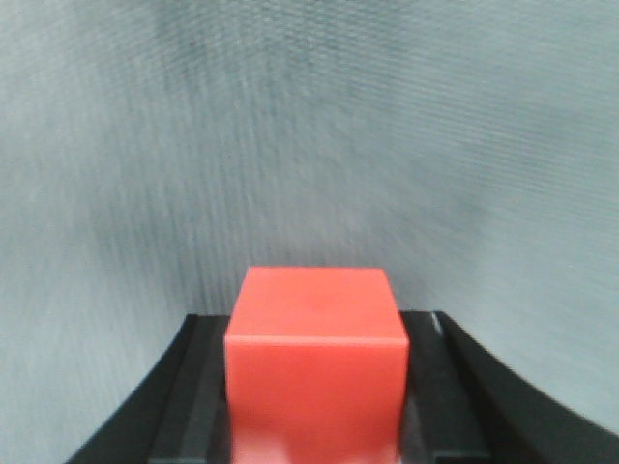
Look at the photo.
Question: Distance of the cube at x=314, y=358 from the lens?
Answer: 8.7 centimeters

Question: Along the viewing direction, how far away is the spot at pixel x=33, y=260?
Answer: 14.0 centimeters

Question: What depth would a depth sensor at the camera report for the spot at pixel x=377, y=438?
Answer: 9.4 centimeters

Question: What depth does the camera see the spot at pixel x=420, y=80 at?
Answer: 12.1 centimeters

